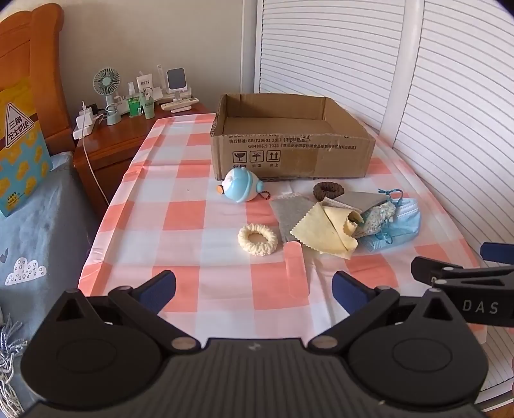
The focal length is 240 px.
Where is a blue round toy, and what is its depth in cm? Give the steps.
Pixel: (239, 186)
Endpoints: (227, 172), (253, 198)
Size in the image = √((253 - 227)² + (198 - 172)²) = 37 px
Real size ≈ 4.8 cm
Depth = focal length · real size / size in the image = 240 · 4.8 / 37 = 31.1 cm
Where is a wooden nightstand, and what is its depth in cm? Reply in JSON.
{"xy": [106, 145], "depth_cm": 59.3}
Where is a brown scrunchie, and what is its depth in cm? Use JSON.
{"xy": [328, 190], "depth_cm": 34.9}
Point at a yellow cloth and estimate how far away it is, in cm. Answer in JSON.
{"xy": [324, 233], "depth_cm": 26.9}
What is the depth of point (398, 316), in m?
0.079
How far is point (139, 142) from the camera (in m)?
0.615
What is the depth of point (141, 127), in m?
0.666
